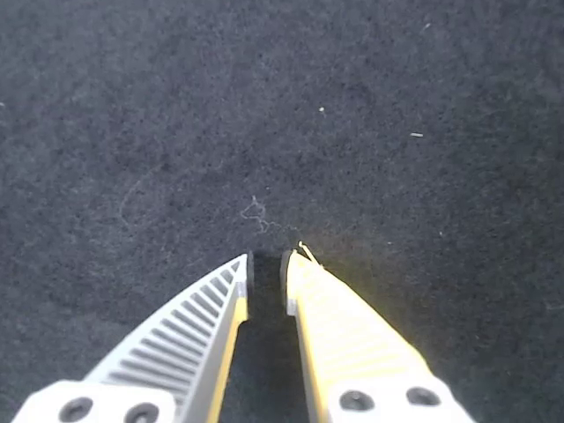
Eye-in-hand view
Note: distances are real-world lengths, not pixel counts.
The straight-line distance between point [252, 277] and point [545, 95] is 0.102 meters.
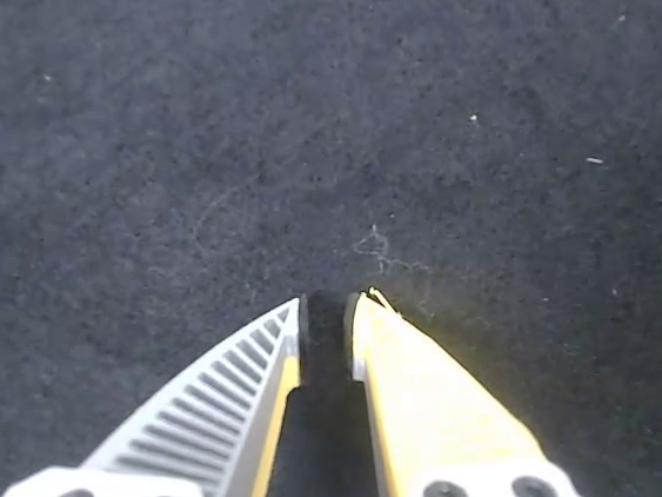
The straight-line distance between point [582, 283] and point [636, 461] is 0.047 meters.
